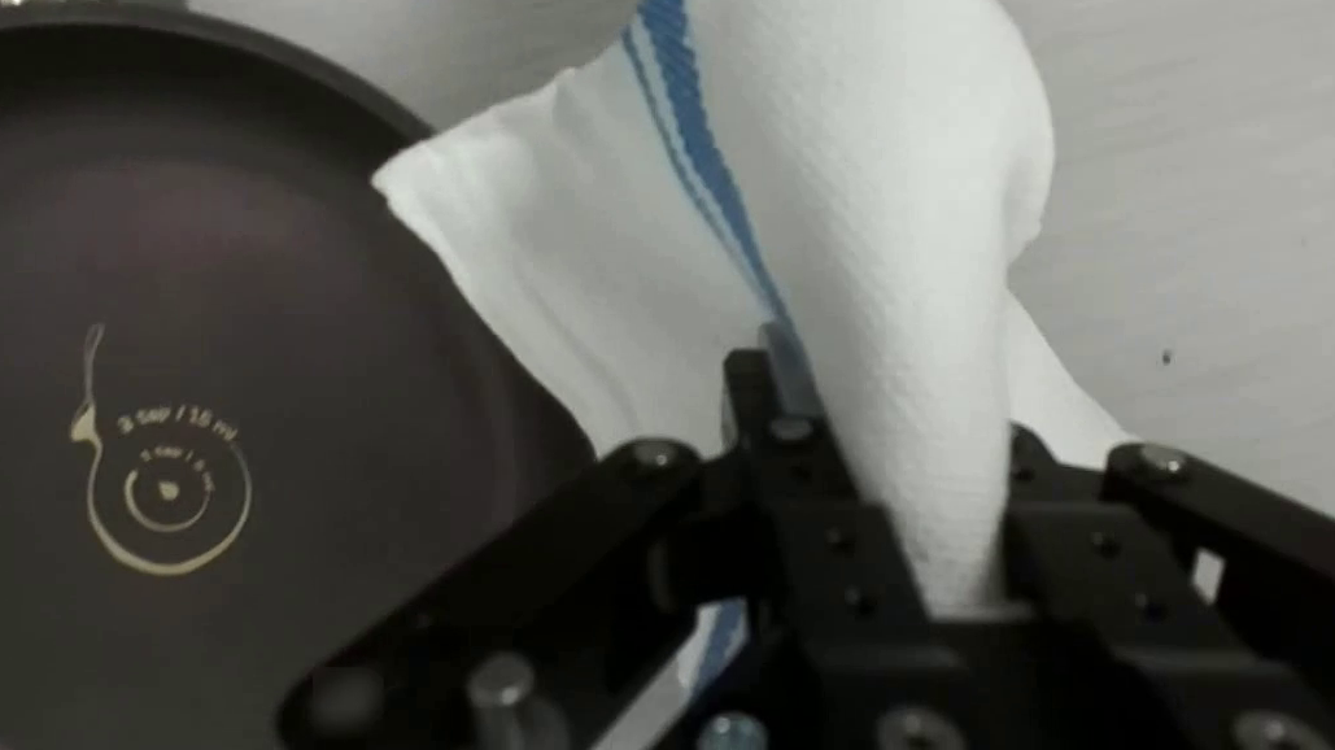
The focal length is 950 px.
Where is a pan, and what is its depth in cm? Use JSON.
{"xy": [193, 423], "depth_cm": 34.6}
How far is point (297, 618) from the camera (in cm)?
35.4
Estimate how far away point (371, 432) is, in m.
0.351
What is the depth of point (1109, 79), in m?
0.358
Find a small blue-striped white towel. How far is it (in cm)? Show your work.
Location: (781, 168)
Edge pixels: (636, 16), (994, 554)
Size in pixels = √((994 - 636)² + (554 - 16)²) = 646 px
Actual size ≈ 9.4 cm
Distance from the camera = focal length · actual size / size in pixels = 950 · 9.4 / 646 = 13.8 cm
